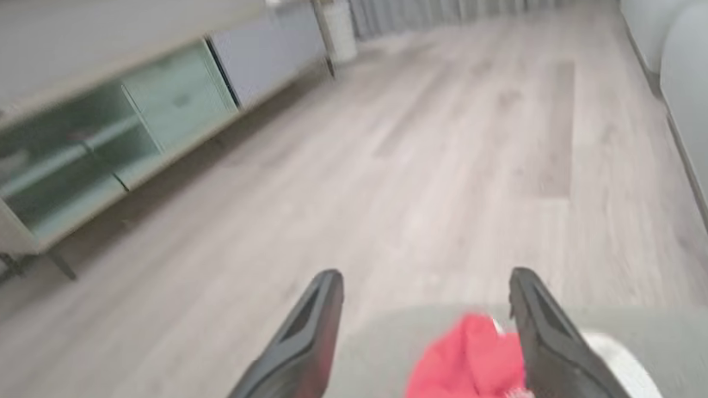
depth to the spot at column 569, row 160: 1.20 m
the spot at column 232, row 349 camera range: 0.96 m
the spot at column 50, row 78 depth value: 1.78 m
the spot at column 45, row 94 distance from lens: 1.51 m
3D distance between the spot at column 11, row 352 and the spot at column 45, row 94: 0.80 m
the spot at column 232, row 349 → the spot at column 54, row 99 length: 1.02 m
